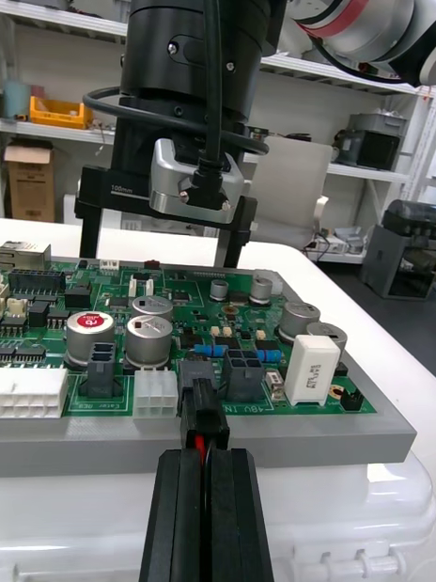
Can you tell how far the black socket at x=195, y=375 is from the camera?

about 13 centimeters

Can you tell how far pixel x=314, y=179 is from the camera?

about 222 centimeters

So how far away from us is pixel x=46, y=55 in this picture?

about 236 centimeters

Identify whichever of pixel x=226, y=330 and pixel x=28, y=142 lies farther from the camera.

pixel x=28, y=142

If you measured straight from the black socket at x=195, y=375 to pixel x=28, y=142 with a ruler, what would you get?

about 261 centimeters

